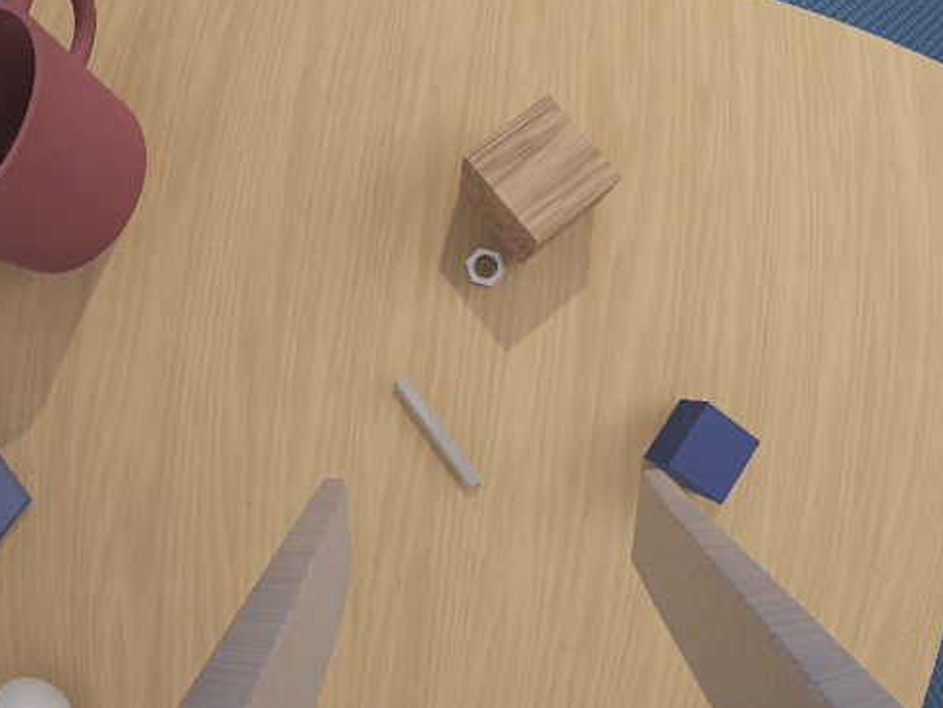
(1) I'm aiming for the cube at (702,450): left or right from here?
Solution: Right, that's it.
(2) Along the approach direction, how far is pixel (80,604) past the fingertips?
Solution: Roughly 8.5 cm ahead of the tips.
(3) Does the robot need to move its hand up or down, as its camera sees things, to point at the nut?
Solution: Looks like up.
(4) So is the block at (535,178) left of the fingers, or right of them?
Solution: Right, that's it.
